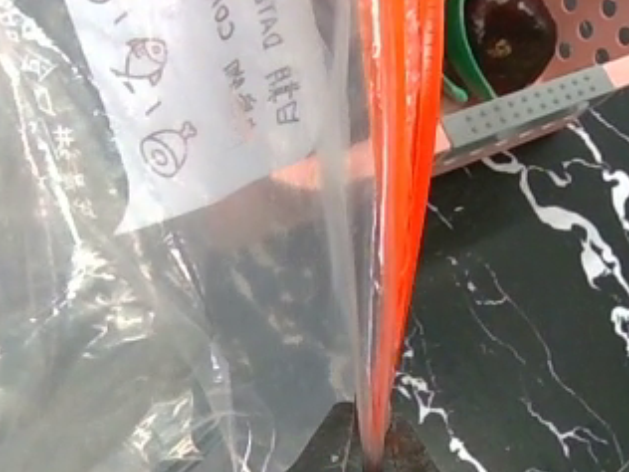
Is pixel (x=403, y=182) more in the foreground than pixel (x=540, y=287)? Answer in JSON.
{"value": true}
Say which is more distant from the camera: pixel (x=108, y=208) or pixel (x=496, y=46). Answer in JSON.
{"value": "pixel (x=496, y=46)"}
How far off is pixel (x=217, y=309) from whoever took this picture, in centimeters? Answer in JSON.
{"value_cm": 28.1}
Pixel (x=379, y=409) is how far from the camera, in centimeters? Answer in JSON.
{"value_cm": 12.1}
